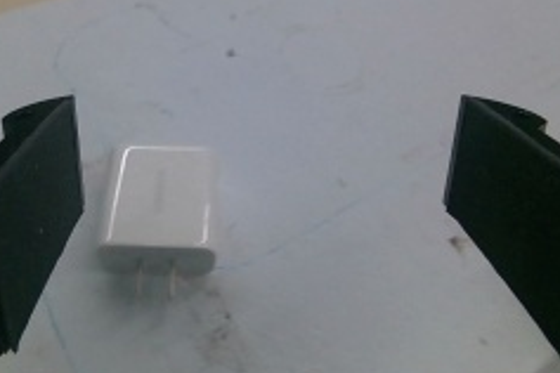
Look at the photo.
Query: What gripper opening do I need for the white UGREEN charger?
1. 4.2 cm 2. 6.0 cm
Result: 1.
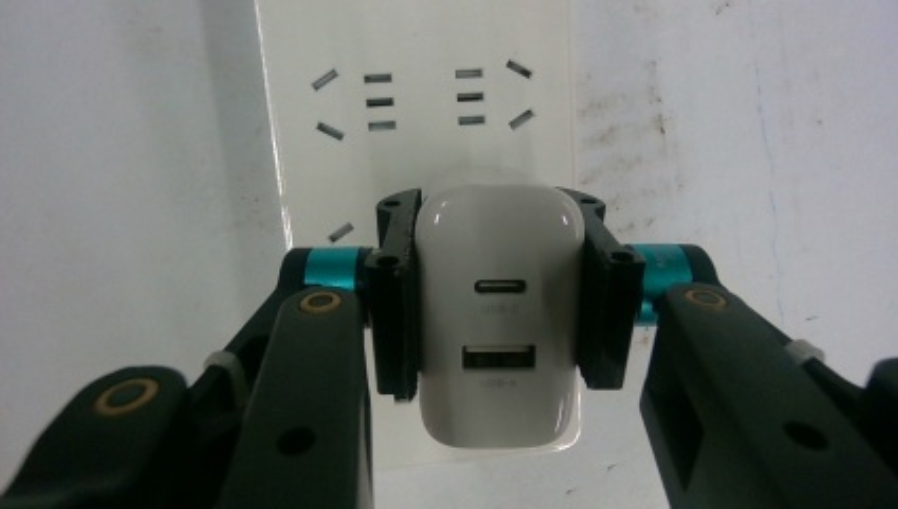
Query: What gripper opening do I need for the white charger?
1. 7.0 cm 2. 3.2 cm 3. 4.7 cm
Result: 2.
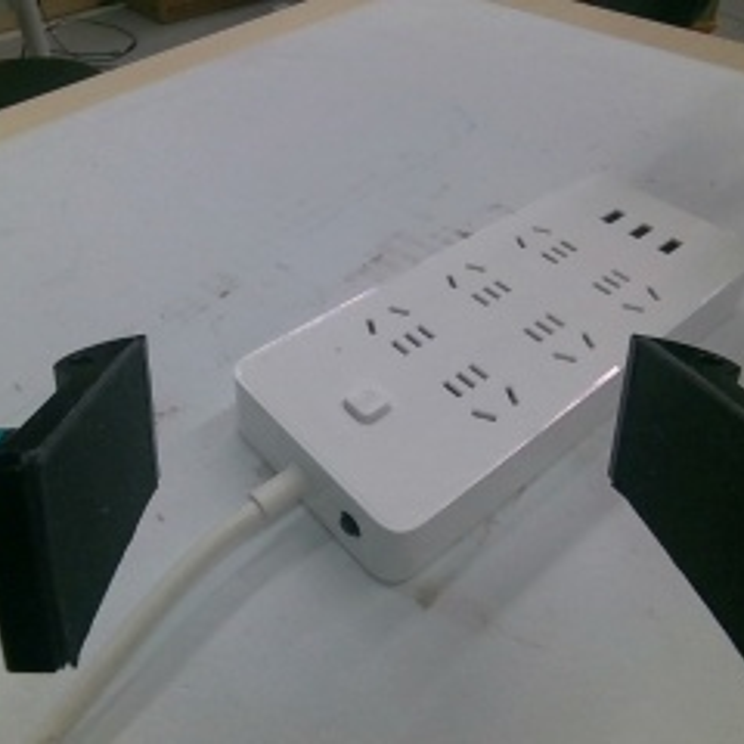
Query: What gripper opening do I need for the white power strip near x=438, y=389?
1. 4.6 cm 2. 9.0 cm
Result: 2.
